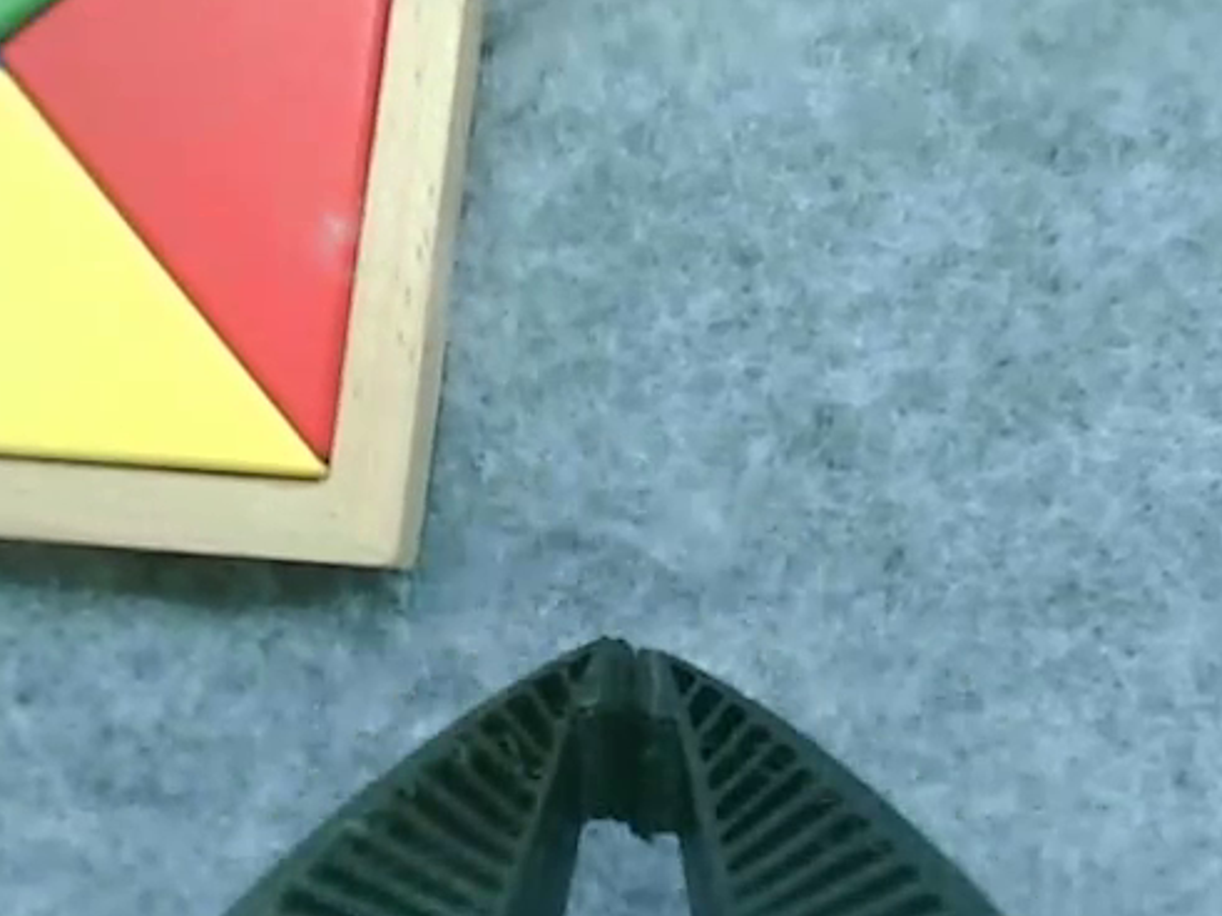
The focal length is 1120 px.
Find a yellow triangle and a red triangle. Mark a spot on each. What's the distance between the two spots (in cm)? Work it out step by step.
Yellow triangle: pixel (38, 334), depth ≈ 13.4 cm
Red triangle: pixel (205, 73), depth ≈ 13.8 cm
Gap in the image plane ≈ 3.7 cm
Depth gap = 13.8 - 13.4 = 0.4 cm
Distance = √(gap in the image plane² + depth gap²) = √(3.7² + 0.4²) = 3.7 cm
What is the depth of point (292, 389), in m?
0.132
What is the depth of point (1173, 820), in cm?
13.0
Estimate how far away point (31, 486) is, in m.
0.132
